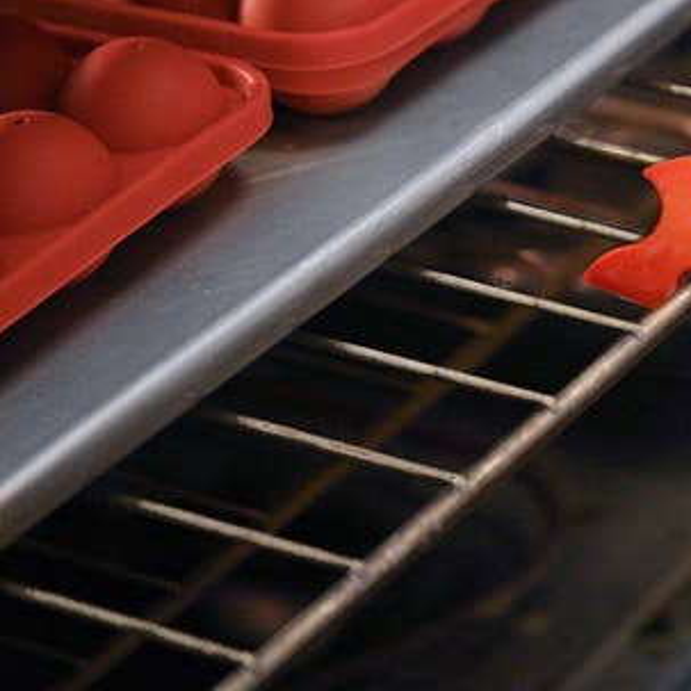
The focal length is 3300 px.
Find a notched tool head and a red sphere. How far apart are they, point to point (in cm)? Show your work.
Notched tool head: at (683, 236), depth ≈ 74.7 cm
Red sphere: at (142, 94), depth ≈ 75.4 cm
Offset in the image plane ≈ 12.8 cm
Depth offset = 75.4 - 74.7 = 0.7 cm
Distance = sqrt(offset in the image plane^2 + depth offset^2) = sqrt(12.8^2 + 0.7^2) = 12.8 cm
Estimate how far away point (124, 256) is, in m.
0.75
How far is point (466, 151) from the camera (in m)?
0.77
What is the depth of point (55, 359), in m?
0.71
